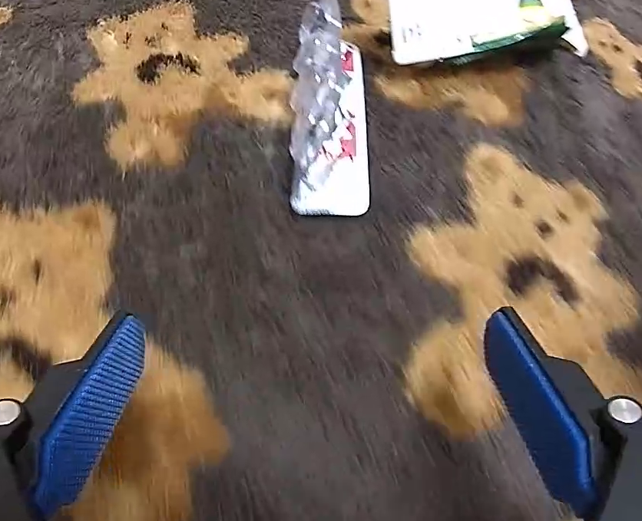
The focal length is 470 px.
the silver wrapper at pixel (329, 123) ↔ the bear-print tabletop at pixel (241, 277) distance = 64 mm.
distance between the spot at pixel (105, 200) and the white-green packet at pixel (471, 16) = 192 mm.
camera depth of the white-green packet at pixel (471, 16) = 206 mm.
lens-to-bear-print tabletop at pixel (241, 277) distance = 159 mm.
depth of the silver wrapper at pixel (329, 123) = 168 mm.
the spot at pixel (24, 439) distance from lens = 70 mm.
